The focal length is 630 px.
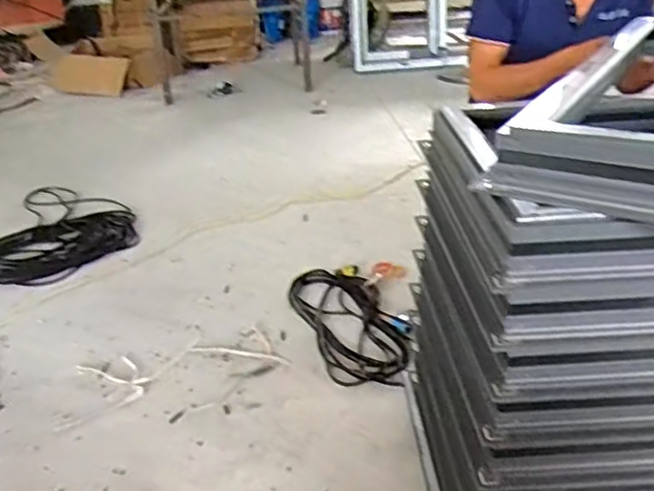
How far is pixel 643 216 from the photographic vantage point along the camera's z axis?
0.758 metres

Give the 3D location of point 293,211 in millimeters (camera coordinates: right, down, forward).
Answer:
(-126, -127, 2352)

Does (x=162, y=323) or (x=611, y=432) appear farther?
(x=162, y=323)

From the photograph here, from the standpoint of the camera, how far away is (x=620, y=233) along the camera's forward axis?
0.734 meters

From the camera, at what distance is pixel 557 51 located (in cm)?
164.5

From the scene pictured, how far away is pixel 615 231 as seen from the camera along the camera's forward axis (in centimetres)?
73.3

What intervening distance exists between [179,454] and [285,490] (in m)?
0.259

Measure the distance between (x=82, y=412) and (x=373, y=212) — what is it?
1.218 m

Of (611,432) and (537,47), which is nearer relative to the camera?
(611,432)

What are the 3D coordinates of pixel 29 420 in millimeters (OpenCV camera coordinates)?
(-701, 413, 1446)

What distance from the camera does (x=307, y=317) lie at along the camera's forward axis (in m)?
1.802

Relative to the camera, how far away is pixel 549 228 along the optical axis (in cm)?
73.4

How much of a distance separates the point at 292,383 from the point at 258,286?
45.9 centimetres

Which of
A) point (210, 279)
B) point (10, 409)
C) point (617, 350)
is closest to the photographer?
point (617, 350)

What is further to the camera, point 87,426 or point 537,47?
point 537,47

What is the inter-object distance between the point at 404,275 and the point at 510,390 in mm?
1120

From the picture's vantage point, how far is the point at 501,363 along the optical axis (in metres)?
0.815

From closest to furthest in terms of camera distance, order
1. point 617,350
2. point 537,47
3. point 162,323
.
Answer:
point 617,350
point 537,47
point 162,323

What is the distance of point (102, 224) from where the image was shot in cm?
225.4

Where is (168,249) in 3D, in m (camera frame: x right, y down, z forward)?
(-0.553, 0.015, 2.169)

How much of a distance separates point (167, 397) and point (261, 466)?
324 millimetres

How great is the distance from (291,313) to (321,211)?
620mm

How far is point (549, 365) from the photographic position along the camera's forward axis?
0.831m
